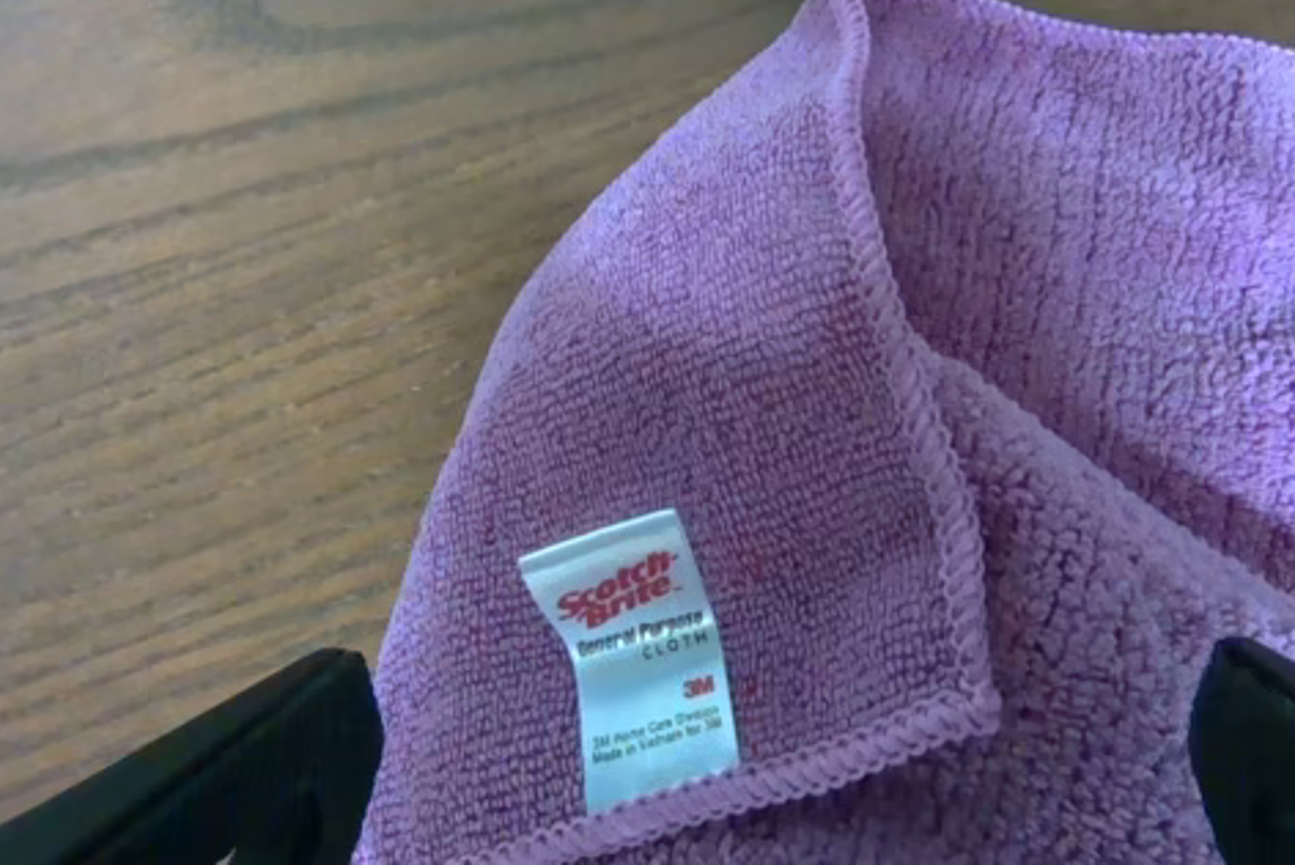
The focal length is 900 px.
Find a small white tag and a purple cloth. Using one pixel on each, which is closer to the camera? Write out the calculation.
Small white tag: pixel (613, 580), depth ≈ 11.4 cm
Purple cloth: pixel (1022, 319), depth ≈ 16.1 cm
Depths: 11.4 < 16.1
Closer to the camera: small white tag
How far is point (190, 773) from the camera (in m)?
0.067
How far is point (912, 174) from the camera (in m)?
0.167
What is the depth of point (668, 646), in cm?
11.3
